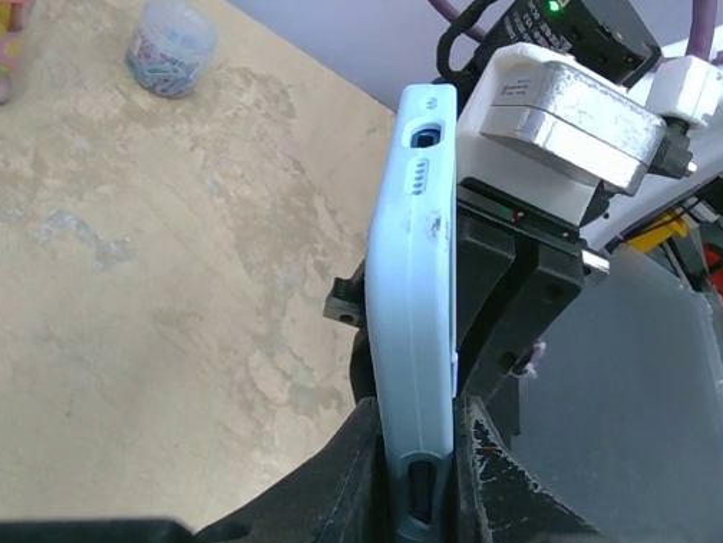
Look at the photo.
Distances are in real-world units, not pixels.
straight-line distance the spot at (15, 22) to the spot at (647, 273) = 807 millimetres.
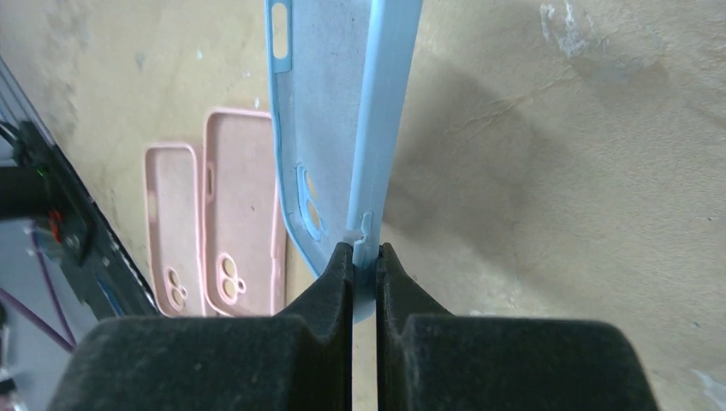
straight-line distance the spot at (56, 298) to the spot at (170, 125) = 361 millimetres.
